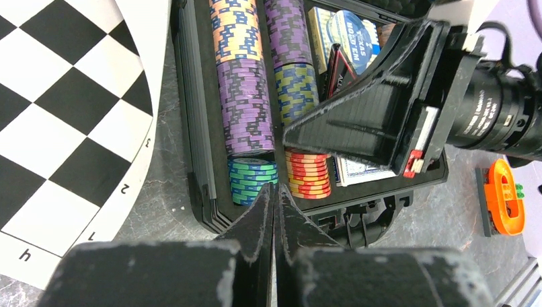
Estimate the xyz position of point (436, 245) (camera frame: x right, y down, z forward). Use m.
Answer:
(0.249, 0.138, 0.429)

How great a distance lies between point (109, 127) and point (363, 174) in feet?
0.718

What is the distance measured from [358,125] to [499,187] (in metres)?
0.483

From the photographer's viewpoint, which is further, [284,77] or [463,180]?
[463,180]

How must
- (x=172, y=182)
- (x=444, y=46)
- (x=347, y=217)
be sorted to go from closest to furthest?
(x=444, y=46) → (x=172, y=182) → (x=347, y=217)

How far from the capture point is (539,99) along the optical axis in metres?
0.186

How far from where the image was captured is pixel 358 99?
20.3 centimetres

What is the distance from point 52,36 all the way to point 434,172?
0.406 meters

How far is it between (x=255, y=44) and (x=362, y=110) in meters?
0.093

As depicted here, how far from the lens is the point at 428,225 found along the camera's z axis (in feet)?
1.395

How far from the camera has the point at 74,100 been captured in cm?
20.8

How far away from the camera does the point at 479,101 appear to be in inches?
7.25

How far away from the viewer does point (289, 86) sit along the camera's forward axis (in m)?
0.238

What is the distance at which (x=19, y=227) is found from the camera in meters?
0.182

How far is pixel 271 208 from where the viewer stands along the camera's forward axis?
0.107 metres

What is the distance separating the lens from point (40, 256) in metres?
0.185

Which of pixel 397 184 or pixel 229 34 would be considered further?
pixel 397 184

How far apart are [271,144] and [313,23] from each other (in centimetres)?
13.9

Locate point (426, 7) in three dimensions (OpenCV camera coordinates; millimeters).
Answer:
(205, -193, 376)

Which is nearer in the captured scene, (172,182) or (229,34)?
(229,34)

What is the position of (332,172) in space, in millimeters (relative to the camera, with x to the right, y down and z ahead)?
(56, 17, 262)

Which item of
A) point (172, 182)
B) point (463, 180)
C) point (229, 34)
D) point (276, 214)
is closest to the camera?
point (276, 214)

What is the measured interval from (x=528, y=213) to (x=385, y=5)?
607 millimetres
